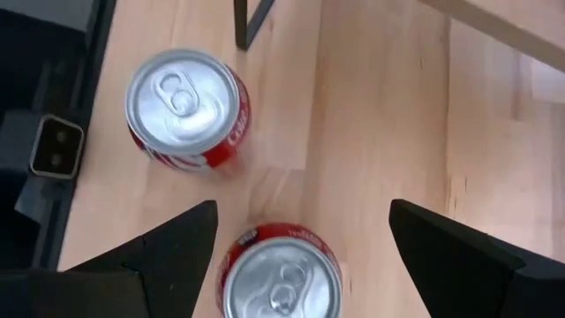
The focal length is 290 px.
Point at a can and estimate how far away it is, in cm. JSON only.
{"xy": [187, 100], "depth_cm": 13.8}
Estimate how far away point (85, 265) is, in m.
0.06
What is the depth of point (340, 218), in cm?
25.8
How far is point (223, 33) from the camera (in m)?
0.27
